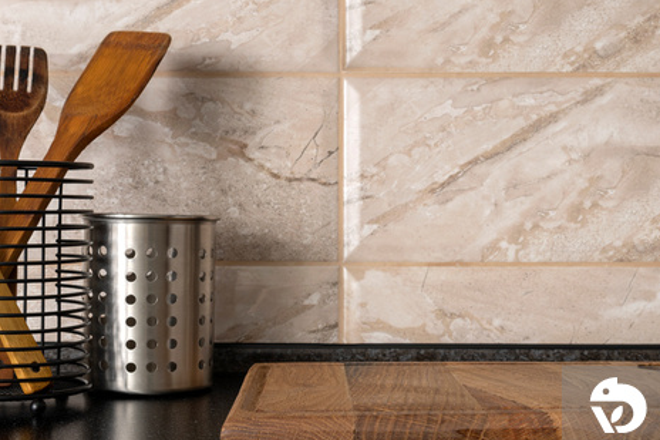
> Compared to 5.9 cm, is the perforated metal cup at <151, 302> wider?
Yes.
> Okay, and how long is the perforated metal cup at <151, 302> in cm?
Best guess, 13.1 cm.
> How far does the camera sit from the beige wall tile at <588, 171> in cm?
Somewhere near 103.3 cm.
